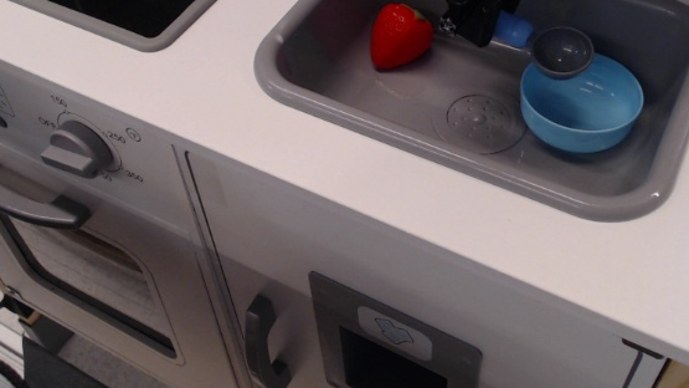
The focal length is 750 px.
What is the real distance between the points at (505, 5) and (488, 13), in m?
0.06
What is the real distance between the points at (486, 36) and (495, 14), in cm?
1.7
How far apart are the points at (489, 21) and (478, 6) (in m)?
0.01
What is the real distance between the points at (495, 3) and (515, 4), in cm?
5.5
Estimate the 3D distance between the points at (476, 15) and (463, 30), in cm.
3.2
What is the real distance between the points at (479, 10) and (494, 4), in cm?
0.9
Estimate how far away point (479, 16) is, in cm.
43.3
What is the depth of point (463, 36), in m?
0.47
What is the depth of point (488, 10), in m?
0.43
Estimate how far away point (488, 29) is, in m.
0.45
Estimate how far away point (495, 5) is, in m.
0.43
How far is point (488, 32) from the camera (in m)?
0.45
